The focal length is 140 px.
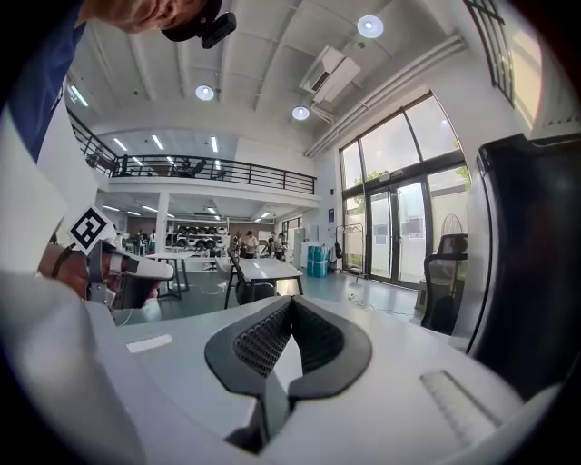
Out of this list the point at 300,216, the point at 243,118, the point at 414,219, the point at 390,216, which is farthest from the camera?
the point at 300,216

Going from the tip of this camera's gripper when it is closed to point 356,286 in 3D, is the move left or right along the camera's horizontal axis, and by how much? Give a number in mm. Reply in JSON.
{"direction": "right", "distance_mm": 1520}

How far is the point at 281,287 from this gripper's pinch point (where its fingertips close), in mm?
3076

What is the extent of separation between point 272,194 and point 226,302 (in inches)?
137.78

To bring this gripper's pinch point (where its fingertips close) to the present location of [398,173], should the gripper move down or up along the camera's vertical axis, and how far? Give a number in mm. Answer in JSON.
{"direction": "up", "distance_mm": 1373}

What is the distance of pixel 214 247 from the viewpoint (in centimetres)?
396.0

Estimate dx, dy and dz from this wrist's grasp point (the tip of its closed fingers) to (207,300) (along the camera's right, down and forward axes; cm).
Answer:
(-144.9, 115.4, 188.8)

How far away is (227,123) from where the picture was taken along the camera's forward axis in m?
4.076

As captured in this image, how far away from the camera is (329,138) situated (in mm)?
4215

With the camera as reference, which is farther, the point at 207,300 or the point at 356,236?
the point at 356,236

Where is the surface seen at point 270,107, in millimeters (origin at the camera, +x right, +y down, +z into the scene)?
(-802, -4538, 4023)

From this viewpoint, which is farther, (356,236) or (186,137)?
(186,137)

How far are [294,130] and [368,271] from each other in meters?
5.942

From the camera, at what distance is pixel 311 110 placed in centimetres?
359.2

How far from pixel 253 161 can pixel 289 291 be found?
439.6cm

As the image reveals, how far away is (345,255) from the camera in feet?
13.858

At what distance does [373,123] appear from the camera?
3.025 meters

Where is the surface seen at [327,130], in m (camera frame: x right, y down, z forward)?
(1.324, -3.738, 4.364)

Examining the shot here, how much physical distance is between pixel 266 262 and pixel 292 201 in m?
2.990

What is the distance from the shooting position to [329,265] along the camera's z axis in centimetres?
431.3

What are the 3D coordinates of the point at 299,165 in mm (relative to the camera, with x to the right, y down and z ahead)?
(300, -2640, 5275)

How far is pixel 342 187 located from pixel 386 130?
2.219 metres

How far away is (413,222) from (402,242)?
510 mm

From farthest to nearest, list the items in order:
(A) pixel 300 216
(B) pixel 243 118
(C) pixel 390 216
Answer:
(A) pixel 300 216, (B) pixel 243 118, (C) pixel 390 216

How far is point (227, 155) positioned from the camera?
5734mm

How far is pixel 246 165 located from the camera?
4.437 metres

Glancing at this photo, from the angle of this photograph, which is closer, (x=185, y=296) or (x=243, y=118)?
(x=185, y=296)
